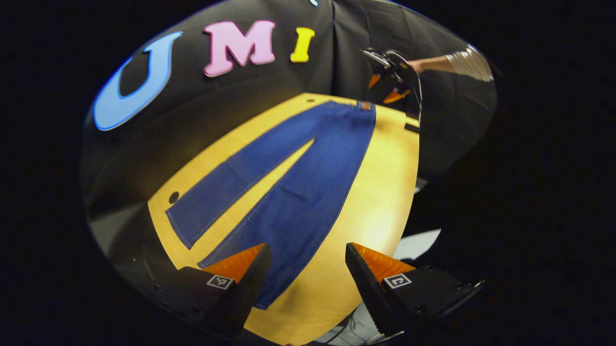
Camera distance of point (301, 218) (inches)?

13.1 in

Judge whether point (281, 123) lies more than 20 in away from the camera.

Yes

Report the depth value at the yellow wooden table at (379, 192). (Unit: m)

0.366 m

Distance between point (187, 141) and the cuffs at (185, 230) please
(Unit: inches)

14.4 in

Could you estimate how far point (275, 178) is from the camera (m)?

0.425 m

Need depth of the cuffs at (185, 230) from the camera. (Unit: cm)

30.4 cm

